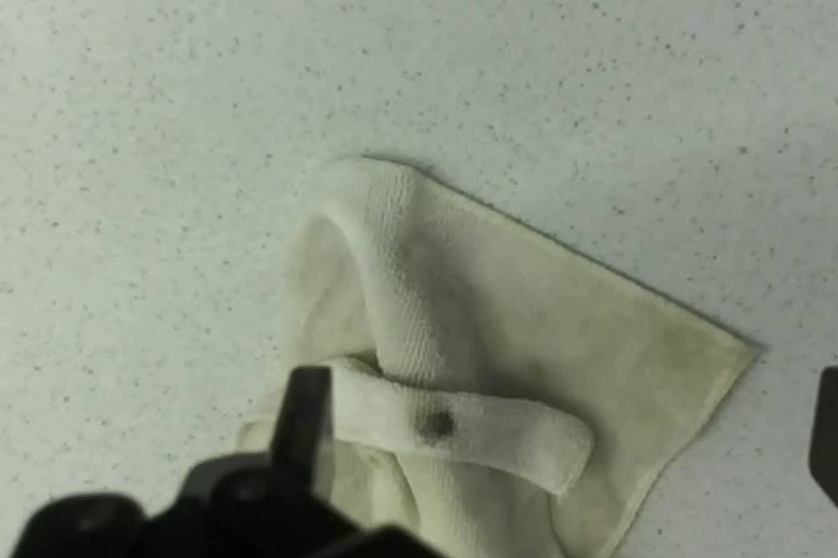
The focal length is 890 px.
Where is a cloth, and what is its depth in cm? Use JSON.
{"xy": [417, 310], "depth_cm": 32.1}
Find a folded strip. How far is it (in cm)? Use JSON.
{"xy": [514, 437], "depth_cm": 33.8}
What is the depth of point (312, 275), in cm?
34.6
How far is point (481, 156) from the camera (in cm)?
33.6
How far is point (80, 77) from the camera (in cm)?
33.4
